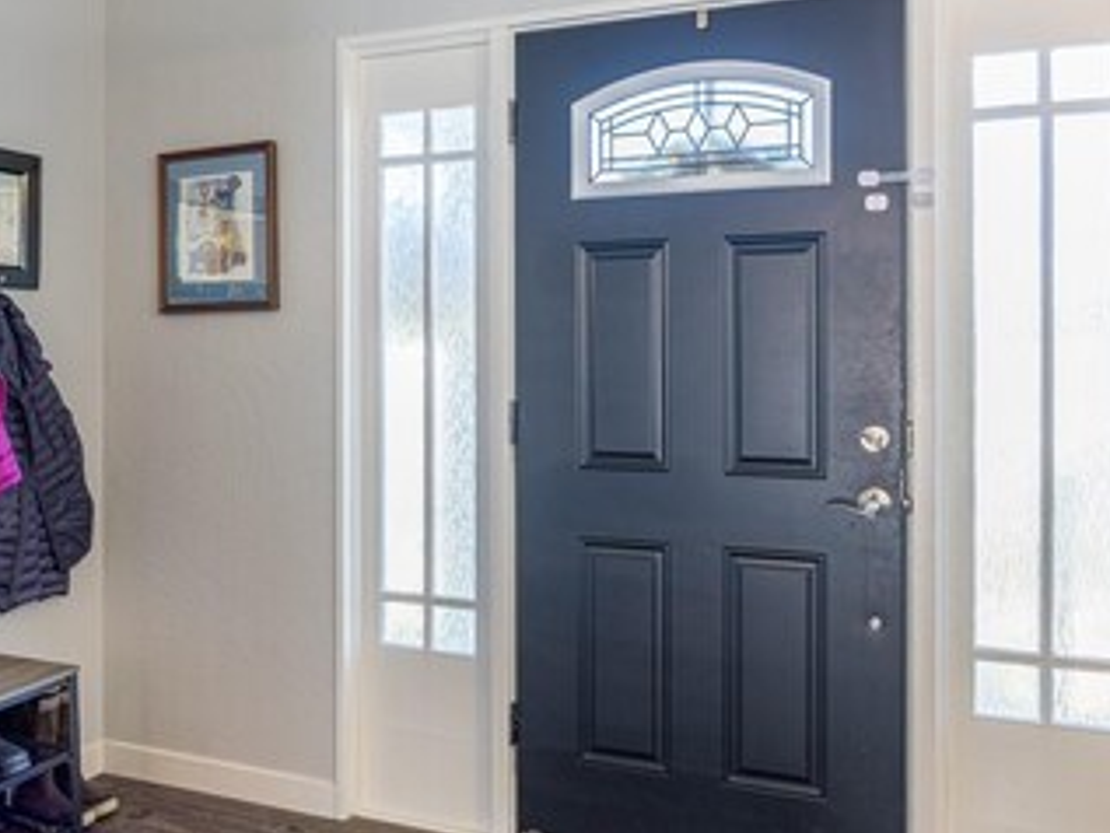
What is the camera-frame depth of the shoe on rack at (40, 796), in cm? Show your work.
Opposite edges: (11, 802), (74, 803)
True span across the line of sight ≈ 17.2 cm
Span in pixels = √((74 - 11)² + (803 - 802)²) = 63 px
Focal length ≈ 1050 px
Depth = focal length × true span / span in pixels = 1050 × 17.2 / 63 = 286.7 cm
